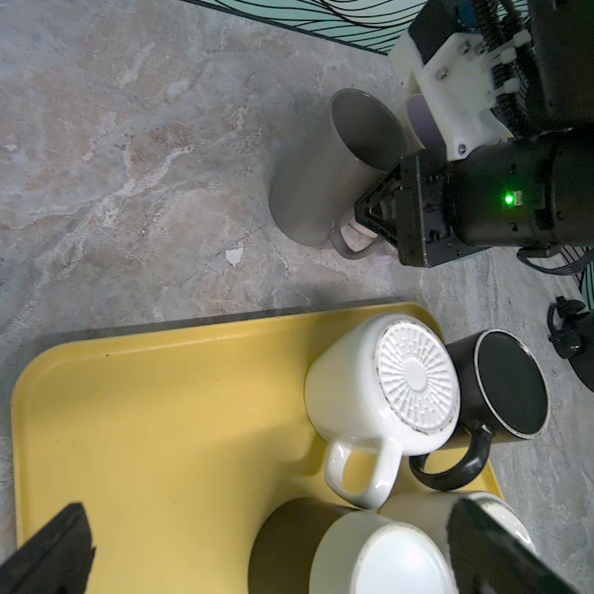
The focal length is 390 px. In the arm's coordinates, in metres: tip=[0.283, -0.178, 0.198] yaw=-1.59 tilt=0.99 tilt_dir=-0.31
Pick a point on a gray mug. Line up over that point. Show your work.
Gray mug: pixel (315, 177)
Spot straight below the gripper: (143, 512)
Gap right in the image ~ 0.099 m
Gap up in the image ~ 0.232 m
Image right, in the arm's axes = (cos(yaw), sin(yaw)) = (cos(-1.59), sin(-1.59)) = (-0.019, -1.000)
Image up, in the arm's axes = (-sin(yaw), cos(yaw)) = (1.000, -0.019)
Move = gap right * image right + gap up * image up = 0.099 * (-0.019, -1.000) + 0.232 * (1.000, -0.019) = (0.230, -0.103) m
New position = tip + move = (0.283, -0.178) + (0.230, -0.103) = (0.513, -0.281) m
Distance to move = sqrt(0.230**2 + (-0.103)**2) = 0.252 m
Lined up before moving (within 0.02 m)? 0.252 >= 0.02, so no
